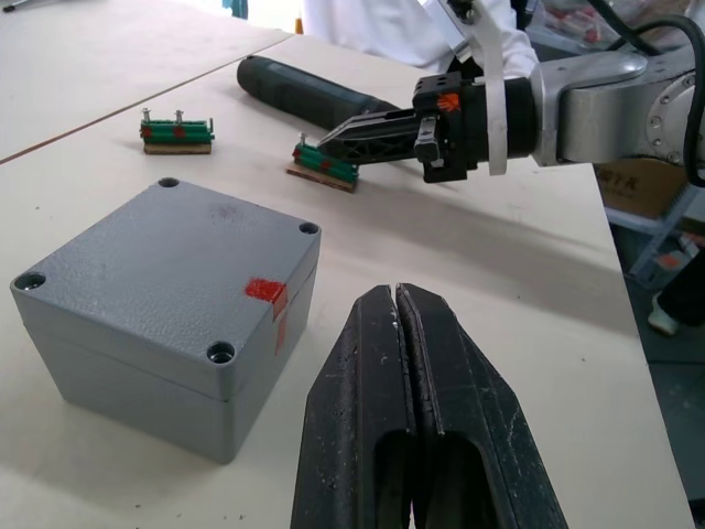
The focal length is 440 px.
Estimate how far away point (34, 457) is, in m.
0.142
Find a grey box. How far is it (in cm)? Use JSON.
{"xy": [165, 319], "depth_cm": 12.6}
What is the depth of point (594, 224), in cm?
34.1
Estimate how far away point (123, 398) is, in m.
0.142
